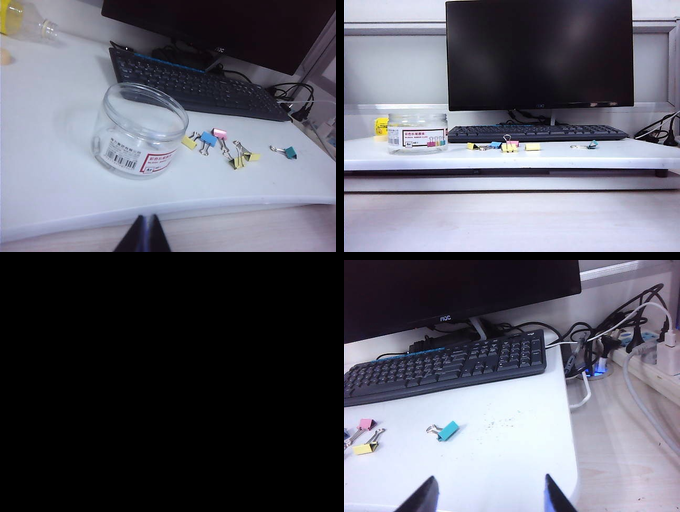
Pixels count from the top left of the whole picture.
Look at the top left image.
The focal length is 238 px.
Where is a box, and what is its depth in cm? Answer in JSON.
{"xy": [138, 131], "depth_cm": 22.4}
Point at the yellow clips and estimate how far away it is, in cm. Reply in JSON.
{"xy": [237, 161], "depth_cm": 36.2}
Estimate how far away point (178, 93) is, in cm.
44.2
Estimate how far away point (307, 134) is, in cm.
71.8
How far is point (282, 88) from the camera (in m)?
0.863
